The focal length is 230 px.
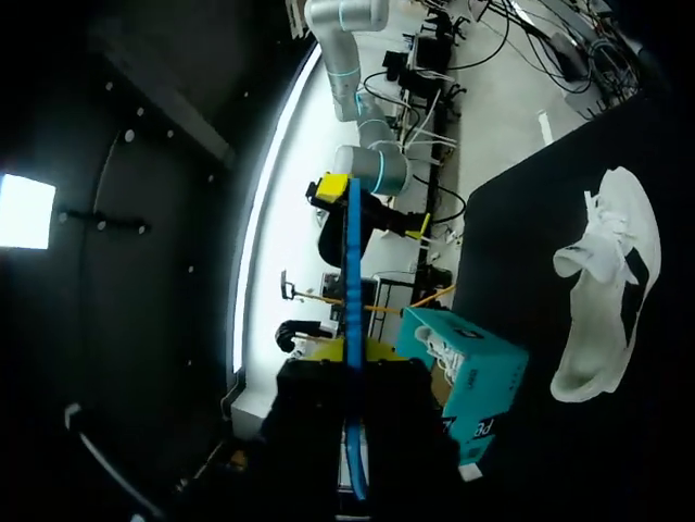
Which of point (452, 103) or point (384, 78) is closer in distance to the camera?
point (452, 103)

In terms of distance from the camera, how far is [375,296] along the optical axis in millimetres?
2714

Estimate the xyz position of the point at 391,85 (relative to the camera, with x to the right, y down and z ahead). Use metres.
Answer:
(0.716, -3.166, 3.357)

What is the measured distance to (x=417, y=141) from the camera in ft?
9.690

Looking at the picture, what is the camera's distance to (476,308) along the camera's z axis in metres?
0.533

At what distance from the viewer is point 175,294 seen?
8.091 ft

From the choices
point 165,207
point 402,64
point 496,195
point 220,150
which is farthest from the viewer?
point 402,64

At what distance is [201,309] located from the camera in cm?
298.7

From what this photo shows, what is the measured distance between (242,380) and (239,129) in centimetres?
420.9

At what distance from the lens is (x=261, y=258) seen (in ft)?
10.760

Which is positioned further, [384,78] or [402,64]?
[384,78]

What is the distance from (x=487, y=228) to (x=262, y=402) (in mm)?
3966

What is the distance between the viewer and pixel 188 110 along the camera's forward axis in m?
1.605

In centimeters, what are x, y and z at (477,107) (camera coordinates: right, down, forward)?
(144.3, -172.3, 195.2)

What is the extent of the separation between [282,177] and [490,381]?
3.575m

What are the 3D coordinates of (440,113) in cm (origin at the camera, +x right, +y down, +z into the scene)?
(144.3, -234.5, 305.8)

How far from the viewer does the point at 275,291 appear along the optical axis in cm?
326.2

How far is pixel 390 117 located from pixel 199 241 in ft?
11.056

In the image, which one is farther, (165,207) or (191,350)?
(191,350)

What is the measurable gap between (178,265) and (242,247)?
1027 millimetres

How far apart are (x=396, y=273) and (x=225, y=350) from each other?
2.927 m

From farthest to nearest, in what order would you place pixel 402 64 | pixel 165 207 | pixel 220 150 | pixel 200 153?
pixel 402 64 > pixel 220 150 > pixel 200 153 > pixel 165 207

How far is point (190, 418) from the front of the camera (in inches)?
84.10
